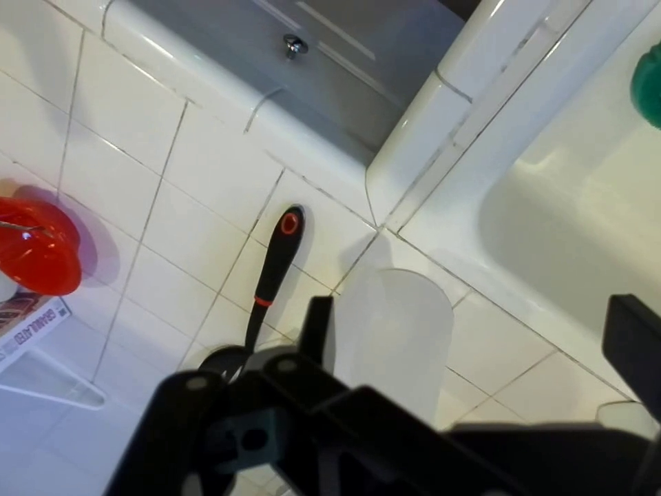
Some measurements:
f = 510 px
Prompt: From this vantage point, how far off is the spot at 658,66? (Unit: centimetres)
Response: 47.0 centimetres

Prompt: The spot at 198,390 is how far from the spot at 551,95? (Unit: centimetres)
Response: 36.8 centimetres

Prompt: Let me check the distance from the spot at 169,357 to the spot at 40,453. (Unit: centimetres)
Response: 25.1 centimetres

Prompt: Length of the straight line joining the spot at 226,150 and the spot at 658,66? (Unit: centimetres)
Response: 43.6 centimetres

Prompt: Which is nearer in depth, the spot at 476,45 or the spot at 169,357?
Response: the spot at 476,45

Prompt: how far away is the spot at 226,150 from the camera in this shot
(Unit: centimetres)
Response: 52.1 centimetres

Prompt: When you look at this photo, can you tell me which of the two, the spot at 40,453 or the spot at 551,95, is positioned farther away from the camera that took it?
Response: the spot at 40,453

